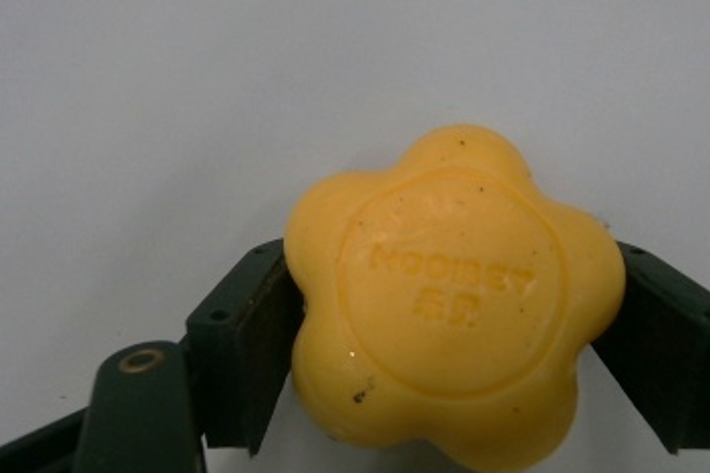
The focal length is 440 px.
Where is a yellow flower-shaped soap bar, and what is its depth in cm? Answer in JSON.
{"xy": [459, 274], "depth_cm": 7.3}
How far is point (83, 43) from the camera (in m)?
0.128
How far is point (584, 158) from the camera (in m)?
0.115
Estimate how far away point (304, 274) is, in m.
0.069
